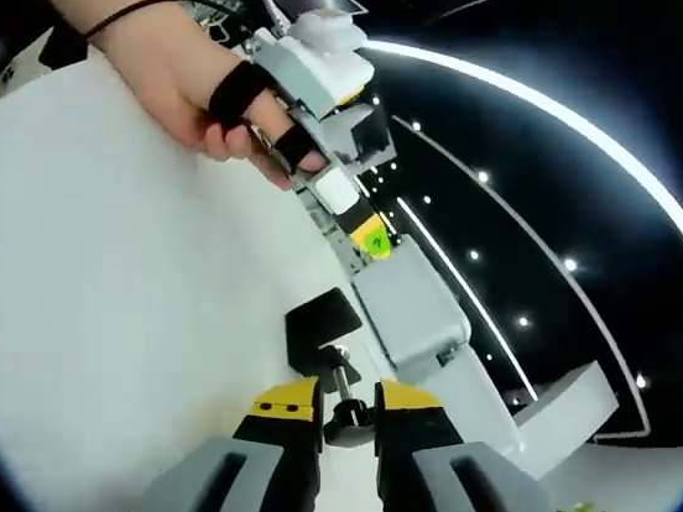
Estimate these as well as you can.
Given the spot at (x=572, y=207) and the spot at (x=528, y=303), the farther one from the lens is the spot at (x=528, y=303).
The distance between the lens and the spot at (x=326, y=371) is 16.5 cm.
As the crow flies, the spot at (x=300, y=120) to the spot at (x=496, y=82) is 239.3 cm.
From the camera, the spot at (x=437, y=375) is more distant than the spot at (x=302, y=387) by 59.0 cm.
Comparing how far the spot at (x=300, y=120) and the spot at (x=496, y=82) are from the camera, the nearer is the spot at (x=300, y=120).
The Euclidean distance from the spot at (x=437, y=375) to the spot at (x=572, y=207) measures 252.0 cm.
In the real scene, the spot at (x=528, y=303) and the spot at (x=326, y=371) are separated by 427.0 cm, point to point.
